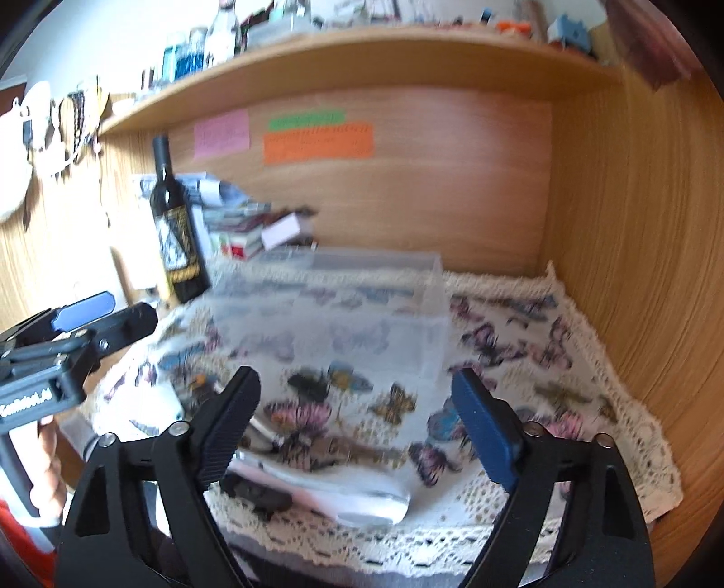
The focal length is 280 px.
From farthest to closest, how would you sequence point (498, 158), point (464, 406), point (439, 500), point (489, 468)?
point (498, 158) > point (439, 500) > point (464, 406) > point (489, 468)

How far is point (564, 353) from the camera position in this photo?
10.75 inches

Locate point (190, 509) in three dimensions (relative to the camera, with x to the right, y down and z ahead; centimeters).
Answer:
(-3.5, 4.4, 3.9)

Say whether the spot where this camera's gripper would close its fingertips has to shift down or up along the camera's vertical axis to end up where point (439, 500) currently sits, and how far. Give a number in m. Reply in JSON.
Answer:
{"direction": "down", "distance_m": 0.095}

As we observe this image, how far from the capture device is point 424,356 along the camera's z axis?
9.94 inches

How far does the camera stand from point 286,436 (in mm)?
206

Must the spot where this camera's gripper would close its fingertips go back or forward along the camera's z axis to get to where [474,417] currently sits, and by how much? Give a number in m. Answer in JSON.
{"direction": "back", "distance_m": 0.046}

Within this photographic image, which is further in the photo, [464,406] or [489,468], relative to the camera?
[464,406]

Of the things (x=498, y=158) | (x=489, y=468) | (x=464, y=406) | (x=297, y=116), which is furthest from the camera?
(x=297, y=116)

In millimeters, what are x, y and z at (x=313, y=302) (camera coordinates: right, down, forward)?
(-61, 3, 404)

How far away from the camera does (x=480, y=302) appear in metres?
0.383

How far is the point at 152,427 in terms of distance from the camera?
0.197 metres

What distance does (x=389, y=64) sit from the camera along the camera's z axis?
0.250 meters

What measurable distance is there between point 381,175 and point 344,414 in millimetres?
378

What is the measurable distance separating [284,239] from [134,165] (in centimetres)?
37.8

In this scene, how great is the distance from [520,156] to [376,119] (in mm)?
247

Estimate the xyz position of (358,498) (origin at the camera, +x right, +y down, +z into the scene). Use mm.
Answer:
(2, 114, 132)

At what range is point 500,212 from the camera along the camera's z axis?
419 mm

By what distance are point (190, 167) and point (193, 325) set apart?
0.382m

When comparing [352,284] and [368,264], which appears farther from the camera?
[352,284]

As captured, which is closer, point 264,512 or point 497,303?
point 264,512

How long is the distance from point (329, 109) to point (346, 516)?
20.70 inches

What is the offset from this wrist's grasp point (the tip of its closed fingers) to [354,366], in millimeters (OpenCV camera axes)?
(-2, 30, 151)

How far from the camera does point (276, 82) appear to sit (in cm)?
29.3

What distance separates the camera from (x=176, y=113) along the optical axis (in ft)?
1.088

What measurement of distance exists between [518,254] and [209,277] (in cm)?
55.8

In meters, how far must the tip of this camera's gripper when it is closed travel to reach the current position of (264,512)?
0.130
